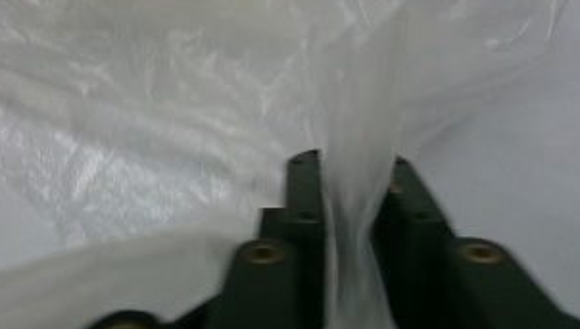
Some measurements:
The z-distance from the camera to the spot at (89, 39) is 15.2 centimetres.
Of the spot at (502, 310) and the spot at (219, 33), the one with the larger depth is the spot at (219, 33).
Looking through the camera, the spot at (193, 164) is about 11.7 centimetres away.
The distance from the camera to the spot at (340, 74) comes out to 13.9 centimetres.
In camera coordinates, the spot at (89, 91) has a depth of 13.6 centimetres.
